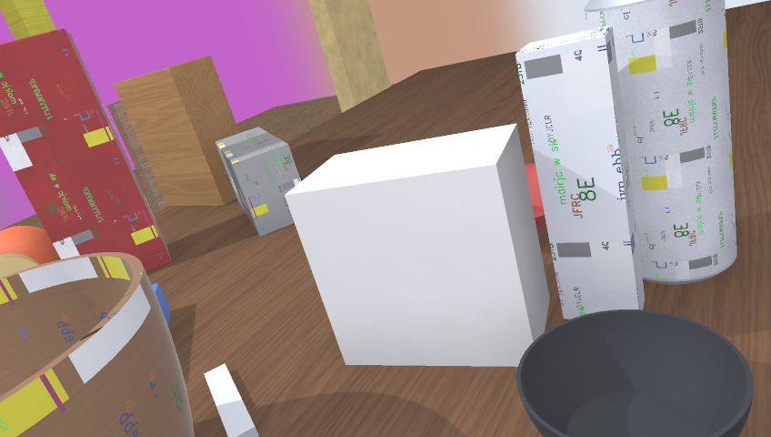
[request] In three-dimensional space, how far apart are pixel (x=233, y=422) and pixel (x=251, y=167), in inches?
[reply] 10.3
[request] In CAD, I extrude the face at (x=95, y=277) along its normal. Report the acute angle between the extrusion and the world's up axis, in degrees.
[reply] 89
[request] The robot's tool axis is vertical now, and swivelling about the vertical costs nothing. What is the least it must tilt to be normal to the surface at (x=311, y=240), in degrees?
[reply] 90
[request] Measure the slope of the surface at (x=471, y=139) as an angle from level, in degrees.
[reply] 0
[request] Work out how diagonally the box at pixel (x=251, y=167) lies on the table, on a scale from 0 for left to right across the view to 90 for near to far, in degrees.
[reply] 67
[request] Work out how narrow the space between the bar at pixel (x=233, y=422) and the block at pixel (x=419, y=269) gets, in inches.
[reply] 2.0
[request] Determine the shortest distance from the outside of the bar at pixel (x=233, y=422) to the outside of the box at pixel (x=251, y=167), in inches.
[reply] 7.8
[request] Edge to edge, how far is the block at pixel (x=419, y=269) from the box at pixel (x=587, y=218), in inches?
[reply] 0.3
